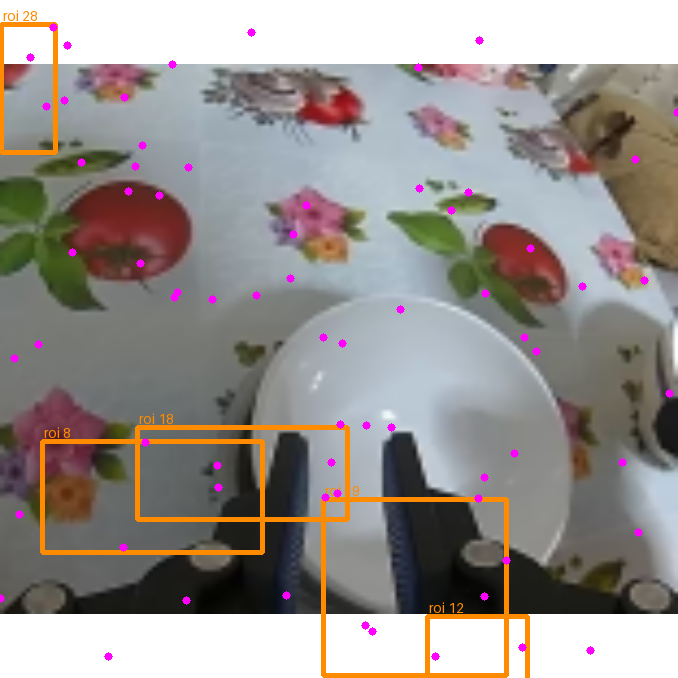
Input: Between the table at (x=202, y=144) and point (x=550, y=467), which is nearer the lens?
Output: Point (x=550, y=467)
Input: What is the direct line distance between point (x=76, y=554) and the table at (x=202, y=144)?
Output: 0.237 meters
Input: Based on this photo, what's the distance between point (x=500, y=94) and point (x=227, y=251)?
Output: 0.354 meters
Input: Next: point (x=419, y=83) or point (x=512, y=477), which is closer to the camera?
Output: Point (x=512, y=477)
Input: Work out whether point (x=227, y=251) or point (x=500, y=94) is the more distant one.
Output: Point (x=500, y=94)
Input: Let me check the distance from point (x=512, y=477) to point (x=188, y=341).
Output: 0.149 meters
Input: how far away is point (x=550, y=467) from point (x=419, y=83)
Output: 0.368 meters
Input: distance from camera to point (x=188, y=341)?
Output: 0.239 meters
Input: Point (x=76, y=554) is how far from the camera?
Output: 0.177 meters
